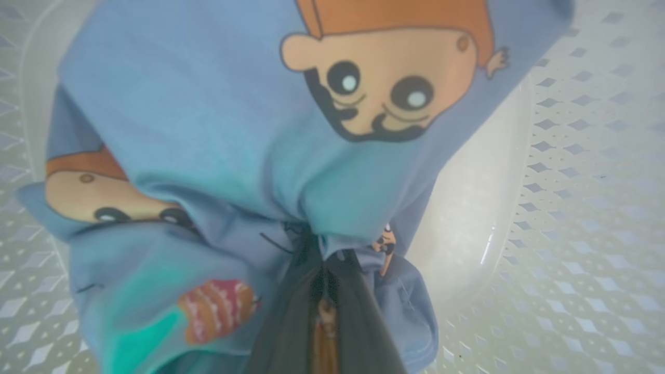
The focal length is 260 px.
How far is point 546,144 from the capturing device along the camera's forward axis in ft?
0.475

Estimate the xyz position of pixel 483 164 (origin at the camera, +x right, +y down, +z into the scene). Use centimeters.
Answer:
(9.9, -1.0, 16.5)

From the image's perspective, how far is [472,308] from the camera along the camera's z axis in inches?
7.91

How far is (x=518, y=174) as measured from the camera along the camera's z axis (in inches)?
6.46

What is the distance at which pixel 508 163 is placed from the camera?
0.537 feet

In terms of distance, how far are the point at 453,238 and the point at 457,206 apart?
24mm

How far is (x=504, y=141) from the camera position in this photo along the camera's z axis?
15.9 centimetres

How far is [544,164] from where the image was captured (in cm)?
15.1

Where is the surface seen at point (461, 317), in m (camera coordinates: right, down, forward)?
(0.104, 0.110, 0.202)

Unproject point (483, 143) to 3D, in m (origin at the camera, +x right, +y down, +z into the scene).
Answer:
(0.095, -0.023, 0.159)

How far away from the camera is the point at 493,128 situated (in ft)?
0.510

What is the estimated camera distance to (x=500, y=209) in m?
0.177

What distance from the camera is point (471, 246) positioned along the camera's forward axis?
185 millimetres
